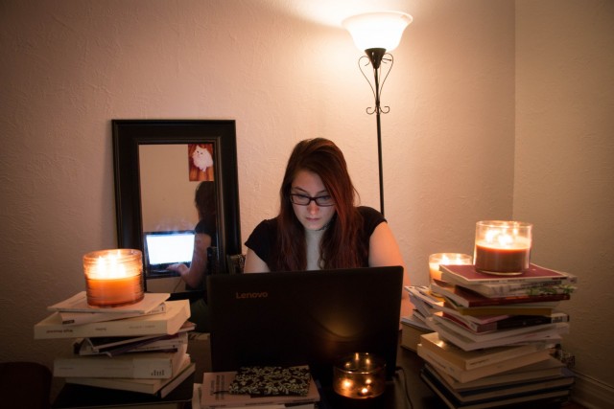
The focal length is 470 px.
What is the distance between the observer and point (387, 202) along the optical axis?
2613 mm

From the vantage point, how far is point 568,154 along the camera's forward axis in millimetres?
2377

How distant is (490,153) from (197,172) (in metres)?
1.67

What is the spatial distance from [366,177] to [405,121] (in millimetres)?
389

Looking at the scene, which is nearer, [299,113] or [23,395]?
[23,395]

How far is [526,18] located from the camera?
8.54 ft

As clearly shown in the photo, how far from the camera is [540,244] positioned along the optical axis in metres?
2.56

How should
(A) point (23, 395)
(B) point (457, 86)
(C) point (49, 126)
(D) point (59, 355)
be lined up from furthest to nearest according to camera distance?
(B) point (457, 86)
(C) point (49, 126)
(A) point (23, 395)
(D) point (59, 355)

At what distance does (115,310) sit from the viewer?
1064 millimetres

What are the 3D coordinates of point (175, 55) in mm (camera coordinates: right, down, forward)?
(-637, -723, 2264)

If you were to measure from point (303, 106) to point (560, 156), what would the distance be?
1355 millimetres

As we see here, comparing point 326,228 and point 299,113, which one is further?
point 299,113

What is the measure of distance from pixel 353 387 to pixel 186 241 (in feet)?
5.06

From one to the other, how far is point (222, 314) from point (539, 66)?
7.60ft

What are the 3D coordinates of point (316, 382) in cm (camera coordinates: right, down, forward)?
(2, 39, 104)

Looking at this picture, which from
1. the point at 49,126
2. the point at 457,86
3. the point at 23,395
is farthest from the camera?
the point at 457,86

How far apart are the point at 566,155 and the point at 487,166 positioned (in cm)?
44

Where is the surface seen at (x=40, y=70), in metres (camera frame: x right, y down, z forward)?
(-1.21, -0.61, 2.13)

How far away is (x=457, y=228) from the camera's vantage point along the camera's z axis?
2738 millimetres

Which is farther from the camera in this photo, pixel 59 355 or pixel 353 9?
pixel 353 9

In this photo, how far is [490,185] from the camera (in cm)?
276

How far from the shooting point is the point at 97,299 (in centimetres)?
109

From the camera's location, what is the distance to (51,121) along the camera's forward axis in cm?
216
